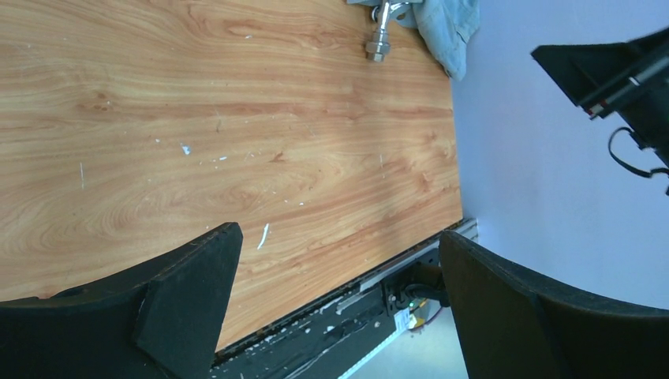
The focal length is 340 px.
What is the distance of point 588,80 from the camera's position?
1.106 ft

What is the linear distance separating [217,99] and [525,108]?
26.07 inches

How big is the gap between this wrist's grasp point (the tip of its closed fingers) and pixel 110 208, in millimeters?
259

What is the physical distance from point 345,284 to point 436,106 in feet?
1.422

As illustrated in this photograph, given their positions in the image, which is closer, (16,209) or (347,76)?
(16,209)

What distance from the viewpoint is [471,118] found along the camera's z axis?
2.731 feet

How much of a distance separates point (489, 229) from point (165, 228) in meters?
0.755

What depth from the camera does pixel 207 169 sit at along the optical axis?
36.9 centimetres

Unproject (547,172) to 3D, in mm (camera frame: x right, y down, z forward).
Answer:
(453, -45, 737)

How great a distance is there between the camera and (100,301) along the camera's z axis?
0.065 metres

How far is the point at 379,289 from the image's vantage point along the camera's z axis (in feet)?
1.913

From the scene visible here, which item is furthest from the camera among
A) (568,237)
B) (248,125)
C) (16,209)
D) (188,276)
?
(568,237)

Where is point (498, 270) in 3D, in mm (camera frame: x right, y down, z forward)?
(44, 22, 95)

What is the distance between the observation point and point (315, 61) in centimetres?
48.3

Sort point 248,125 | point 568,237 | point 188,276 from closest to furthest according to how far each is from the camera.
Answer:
1. point 188,276
2. point 248,125
3. point 568,237

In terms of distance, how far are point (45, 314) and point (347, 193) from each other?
0.481 meters

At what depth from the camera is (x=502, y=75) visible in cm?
76.5

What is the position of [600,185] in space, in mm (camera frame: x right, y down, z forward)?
(523, -16, 676)

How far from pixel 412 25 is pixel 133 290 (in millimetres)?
686

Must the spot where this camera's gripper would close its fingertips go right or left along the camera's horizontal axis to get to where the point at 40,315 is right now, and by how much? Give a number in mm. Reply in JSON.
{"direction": "left", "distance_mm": 45}

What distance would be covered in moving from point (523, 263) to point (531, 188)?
184mm

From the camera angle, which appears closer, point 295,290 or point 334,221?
point 295,290

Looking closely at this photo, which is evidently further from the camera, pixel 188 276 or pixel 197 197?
pixel 197 197

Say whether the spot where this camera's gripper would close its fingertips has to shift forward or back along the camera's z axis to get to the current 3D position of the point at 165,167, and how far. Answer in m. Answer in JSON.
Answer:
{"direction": "forward", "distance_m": 0.190}

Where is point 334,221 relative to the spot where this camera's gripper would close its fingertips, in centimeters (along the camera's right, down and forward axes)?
(-0.8, 2.4, 36.1)

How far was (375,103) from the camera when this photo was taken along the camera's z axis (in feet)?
1.905

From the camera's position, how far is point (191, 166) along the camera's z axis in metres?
0.357
